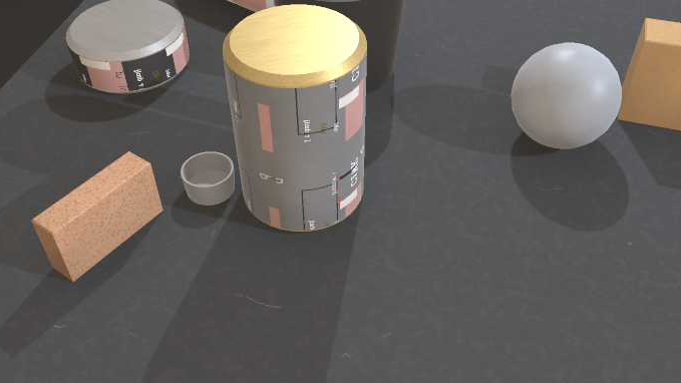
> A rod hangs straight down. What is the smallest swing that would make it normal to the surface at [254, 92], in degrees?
90
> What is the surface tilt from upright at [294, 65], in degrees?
90
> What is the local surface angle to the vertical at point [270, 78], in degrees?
46
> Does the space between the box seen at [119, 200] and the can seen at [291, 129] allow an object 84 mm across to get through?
No.
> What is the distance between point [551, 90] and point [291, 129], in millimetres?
167
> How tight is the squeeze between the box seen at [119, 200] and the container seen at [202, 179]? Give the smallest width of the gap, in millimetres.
17
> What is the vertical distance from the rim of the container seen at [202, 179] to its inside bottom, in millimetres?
13
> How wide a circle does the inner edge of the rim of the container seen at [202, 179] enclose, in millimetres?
29
